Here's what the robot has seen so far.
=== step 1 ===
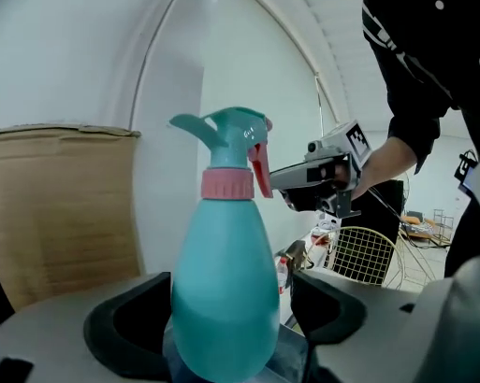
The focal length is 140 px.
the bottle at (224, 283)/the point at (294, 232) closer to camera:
the bottle at (224, 283)
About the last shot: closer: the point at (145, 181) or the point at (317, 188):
the point at (145, 181)
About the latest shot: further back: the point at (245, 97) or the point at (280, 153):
the point at (280, 153)
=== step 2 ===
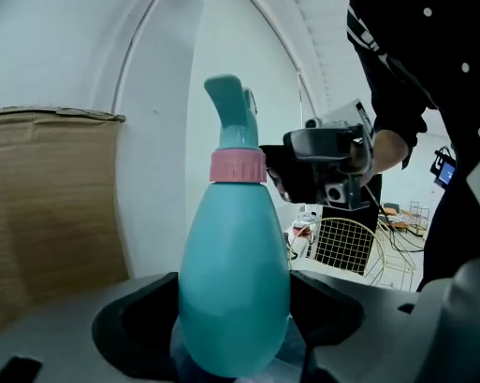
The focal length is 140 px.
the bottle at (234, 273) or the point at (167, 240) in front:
the bottle at (234, 273)
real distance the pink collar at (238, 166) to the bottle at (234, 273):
50 mm
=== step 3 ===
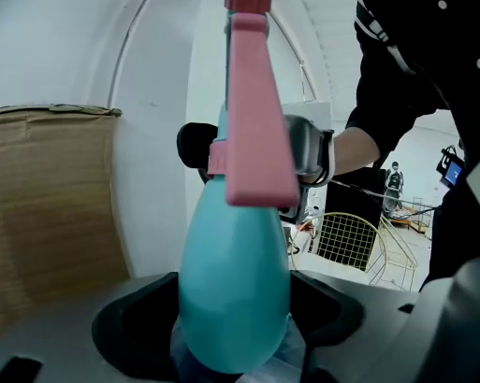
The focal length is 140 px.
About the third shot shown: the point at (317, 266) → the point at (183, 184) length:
943 mm
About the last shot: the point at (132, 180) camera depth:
135 mm
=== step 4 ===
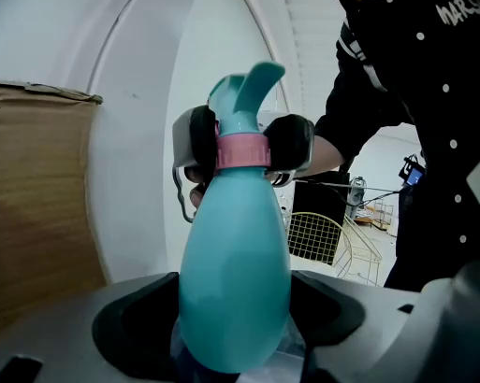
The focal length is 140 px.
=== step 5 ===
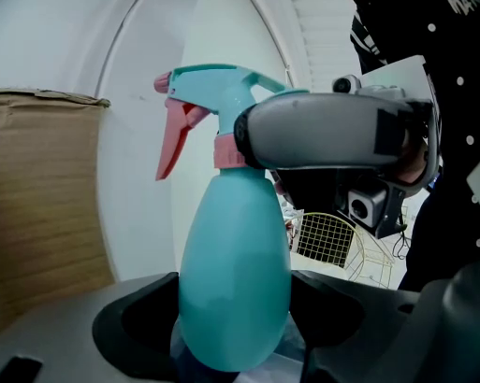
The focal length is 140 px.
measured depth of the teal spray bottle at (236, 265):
55 mm
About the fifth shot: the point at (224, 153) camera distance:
69 mm
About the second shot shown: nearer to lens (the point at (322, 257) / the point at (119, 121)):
the point at (119, 121)
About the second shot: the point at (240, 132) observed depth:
73 mm
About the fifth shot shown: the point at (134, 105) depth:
123 mm
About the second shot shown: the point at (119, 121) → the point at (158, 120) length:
51 mm
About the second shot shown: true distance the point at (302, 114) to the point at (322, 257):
1687 mm
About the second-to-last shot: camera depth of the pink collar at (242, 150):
63 mm
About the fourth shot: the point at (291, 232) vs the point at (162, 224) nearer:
the point at (162, 224)
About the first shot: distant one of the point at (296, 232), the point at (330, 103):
the point at (330, 103)
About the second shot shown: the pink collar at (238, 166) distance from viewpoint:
70 mm
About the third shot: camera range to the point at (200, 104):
407 mm
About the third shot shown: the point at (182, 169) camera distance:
188 mm
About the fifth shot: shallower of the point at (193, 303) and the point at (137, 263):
the point at (193, 303)
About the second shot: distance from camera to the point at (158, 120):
157 mm
